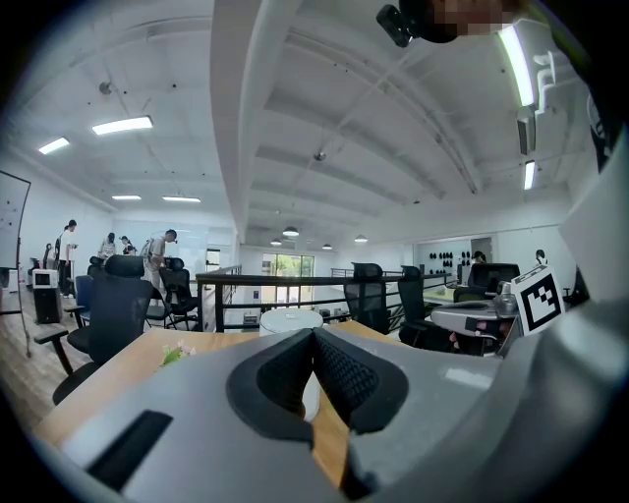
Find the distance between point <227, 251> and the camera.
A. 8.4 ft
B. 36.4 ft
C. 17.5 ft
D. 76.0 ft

C.

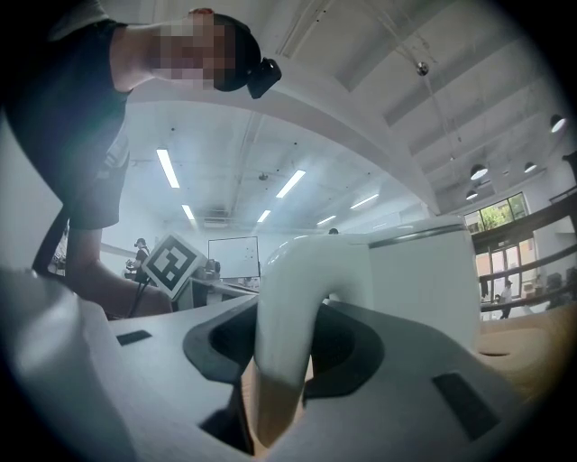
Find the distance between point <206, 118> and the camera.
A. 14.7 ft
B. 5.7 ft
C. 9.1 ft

B.

